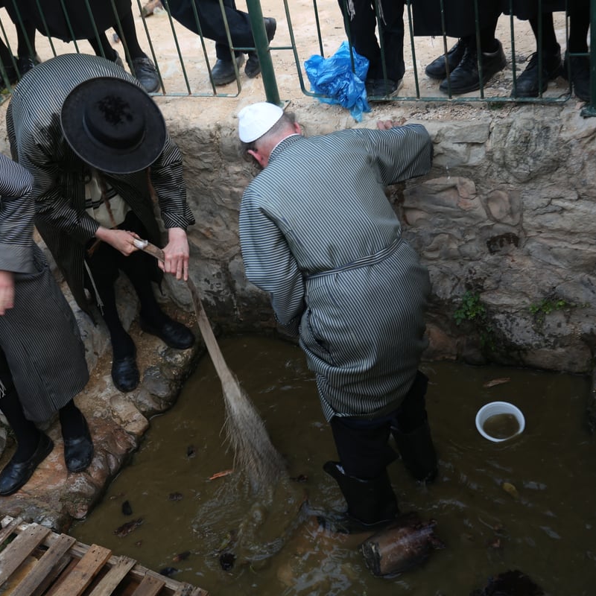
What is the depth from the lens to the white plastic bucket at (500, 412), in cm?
370.5
